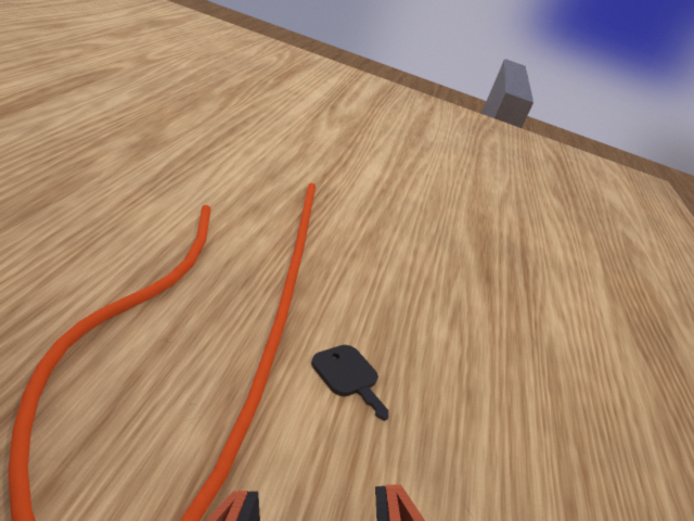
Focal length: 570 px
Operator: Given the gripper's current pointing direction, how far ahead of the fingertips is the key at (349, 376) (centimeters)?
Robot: 16cm
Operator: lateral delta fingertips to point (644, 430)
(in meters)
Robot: right by 0.16m
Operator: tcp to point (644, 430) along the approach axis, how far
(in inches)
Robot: 8in
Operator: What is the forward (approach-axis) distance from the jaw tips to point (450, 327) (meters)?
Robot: 0.22m
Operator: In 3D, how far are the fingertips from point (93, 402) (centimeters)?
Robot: 14cm
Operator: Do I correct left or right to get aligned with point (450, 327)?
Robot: right
